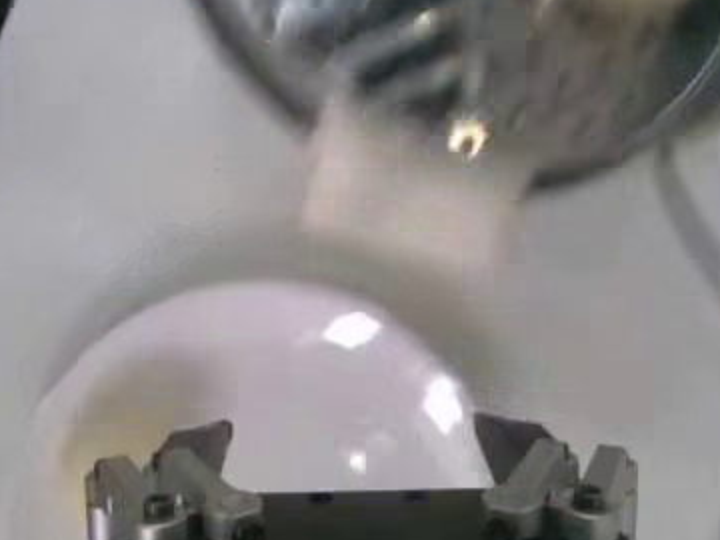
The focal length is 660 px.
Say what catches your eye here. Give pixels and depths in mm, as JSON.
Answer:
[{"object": "bare plate", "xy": [297, 393], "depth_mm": 435}, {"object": "steamer", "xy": [355, 31], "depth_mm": 309}]

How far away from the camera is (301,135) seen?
0.453 m

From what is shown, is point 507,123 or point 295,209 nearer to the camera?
point 507,123

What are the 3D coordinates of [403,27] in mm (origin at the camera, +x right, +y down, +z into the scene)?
(20, -113, 312)

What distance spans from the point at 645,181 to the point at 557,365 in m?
0.148

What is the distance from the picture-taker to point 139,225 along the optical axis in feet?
1.432

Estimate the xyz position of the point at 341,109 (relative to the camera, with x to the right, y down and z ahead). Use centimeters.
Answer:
(-0.7, -5.9, 24.4)

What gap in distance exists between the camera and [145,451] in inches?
16.46

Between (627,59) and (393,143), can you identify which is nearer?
(393,143)

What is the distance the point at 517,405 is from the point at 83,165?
338mm

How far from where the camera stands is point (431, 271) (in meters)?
0.460

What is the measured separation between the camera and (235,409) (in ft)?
1.415

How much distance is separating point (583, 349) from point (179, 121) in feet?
1.057

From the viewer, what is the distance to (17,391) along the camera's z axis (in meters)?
0.420

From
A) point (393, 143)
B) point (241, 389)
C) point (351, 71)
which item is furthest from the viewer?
point (241, 389)

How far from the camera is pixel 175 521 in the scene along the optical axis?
145mm

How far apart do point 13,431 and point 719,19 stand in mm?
455

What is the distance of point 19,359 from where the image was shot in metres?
0.421
